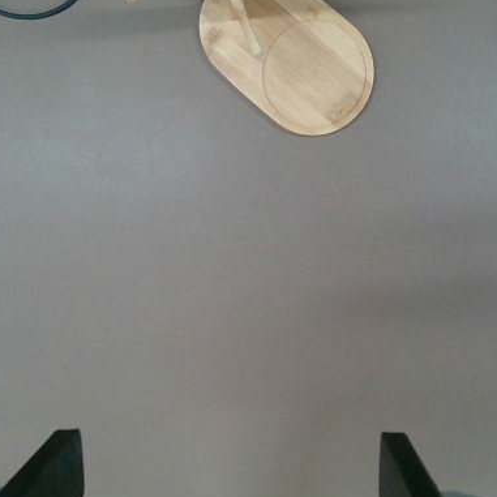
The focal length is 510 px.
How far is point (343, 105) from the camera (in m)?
0.59
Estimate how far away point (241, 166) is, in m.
0.61
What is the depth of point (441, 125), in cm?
60.0
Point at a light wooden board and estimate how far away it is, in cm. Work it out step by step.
Position in the image: (312, 82)
Edges: (247, 97), (326, 4)
Apparent size = √((326 - 247)² + (97 - 4)²) = 122 px
Physical size ≈ 13.6 cm
Depth = focal length · physical size / apparent size = 510 · 13.6 / 122 = 56.9 cm
